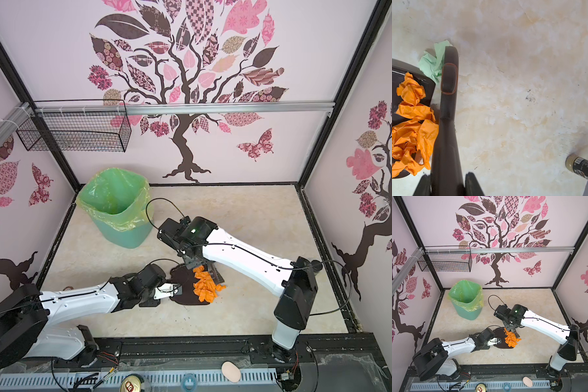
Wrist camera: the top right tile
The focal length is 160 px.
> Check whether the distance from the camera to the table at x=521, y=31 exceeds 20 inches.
no
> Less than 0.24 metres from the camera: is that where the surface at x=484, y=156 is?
no
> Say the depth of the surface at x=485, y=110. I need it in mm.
318 millimetres
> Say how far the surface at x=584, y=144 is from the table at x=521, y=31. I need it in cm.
32.1 centimetres
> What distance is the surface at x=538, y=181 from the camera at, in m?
0.415 metres
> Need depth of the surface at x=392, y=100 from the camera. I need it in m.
0.221 metres
